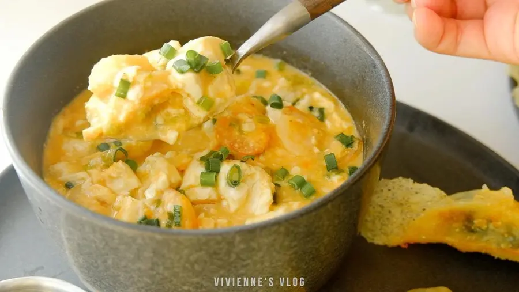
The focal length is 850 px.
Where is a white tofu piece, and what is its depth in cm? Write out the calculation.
Pixel: (120, 178)
Endpoints: (104, 170), (138, 187)
Span in pixels = √((138 − 104)² + (187 − 170)²) = 38 px
Real span ≈ 1.5 cm
Depth = focal length × real span / span in pixels = 850 × 1.5 / 38 = 33.6 cm
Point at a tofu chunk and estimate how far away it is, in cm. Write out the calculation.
Pixel: (247, 189)
Endpoints: (219, 173), (271, 203)
Span in pixels = √((271 − 219)² + (203 − 173)²) = 60 px
Real span ≈ 2.4 cm
Depth = focal length × real span / span in pixels = 850 × 2.4 / 60 = 34.0 cm
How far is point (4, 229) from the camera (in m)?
0.350
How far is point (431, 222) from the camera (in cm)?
34.1
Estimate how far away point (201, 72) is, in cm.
32.8
